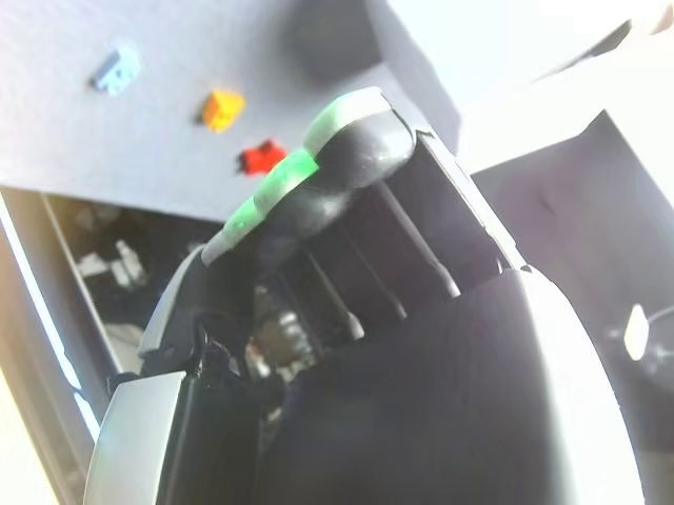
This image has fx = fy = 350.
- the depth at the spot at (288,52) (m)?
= 0.331
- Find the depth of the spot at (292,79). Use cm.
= 36.8
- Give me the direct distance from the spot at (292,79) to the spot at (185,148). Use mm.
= 141
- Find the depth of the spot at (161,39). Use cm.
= 25.9
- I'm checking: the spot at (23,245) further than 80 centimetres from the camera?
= No
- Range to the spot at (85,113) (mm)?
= 282
